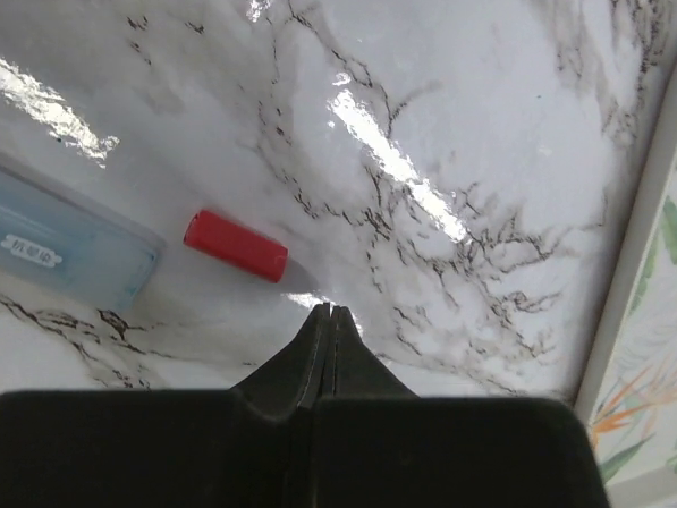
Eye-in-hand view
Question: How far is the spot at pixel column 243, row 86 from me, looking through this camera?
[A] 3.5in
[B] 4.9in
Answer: [B] 4.9in

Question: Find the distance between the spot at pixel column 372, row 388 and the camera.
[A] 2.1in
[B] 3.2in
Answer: [B] 3.2in

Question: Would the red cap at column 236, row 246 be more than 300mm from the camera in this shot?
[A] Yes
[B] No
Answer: [B] No

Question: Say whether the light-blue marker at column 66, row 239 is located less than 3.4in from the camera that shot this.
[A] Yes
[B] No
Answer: [B] No

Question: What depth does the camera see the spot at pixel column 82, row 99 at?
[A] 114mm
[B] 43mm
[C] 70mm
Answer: [A] 114mm

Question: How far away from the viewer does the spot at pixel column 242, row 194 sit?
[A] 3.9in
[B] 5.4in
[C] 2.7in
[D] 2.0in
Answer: [B] 5.4in

